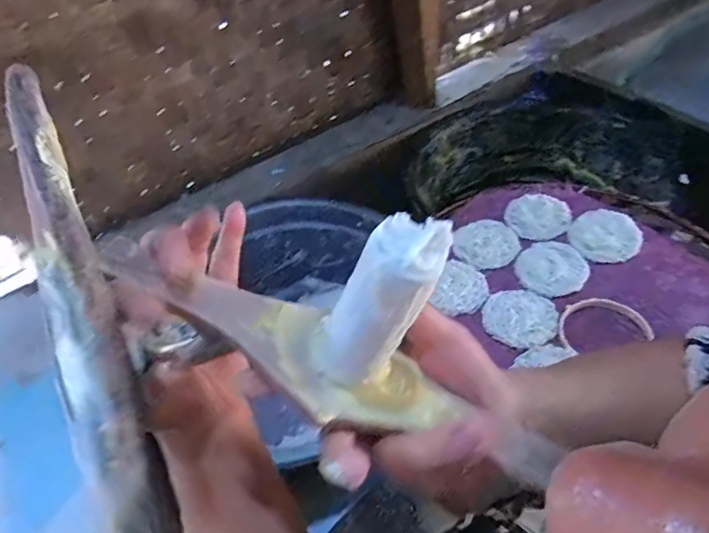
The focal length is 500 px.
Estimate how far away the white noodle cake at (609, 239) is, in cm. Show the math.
Endpoints: (566, 235), (643, 235)
Physical size ≈ 9.4 cm
Size in the image = 643 − 566 = 77 px
Distance = focal length × physical size / size in the image = 500 × 9.4 / 77 = 61.0 cm
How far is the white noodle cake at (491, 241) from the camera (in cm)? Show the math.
Endpoints: (452, 246), (521, 246)
Physical size ≈ 8.8 cm
Size in the image = 521 − 452 = 69 px
Distance = focal length × physical size / size in the image = 500 × 8.8 / 69 = 63.8 cm
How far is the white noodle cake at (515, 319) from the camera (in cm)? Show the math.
Endpoints: (481, 318), (558, 318)
Physical size ≈ 8.7 cm
Size in the image = 558 − 481 = 77 px
Distance = focal length × physical size / size in the image = 500 × 8.7 / 77 = 56.5 cm
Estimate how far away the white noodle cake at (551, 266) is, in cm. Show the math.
Endpoints: (514, 269), (590, 269)
Physical size ≈ 9.1 cm
Size in the image = 590 − 514 = 76 px
Distance = focal length × physical size / size in the image = 500 × 9.1 / 76 = 59.9 cm
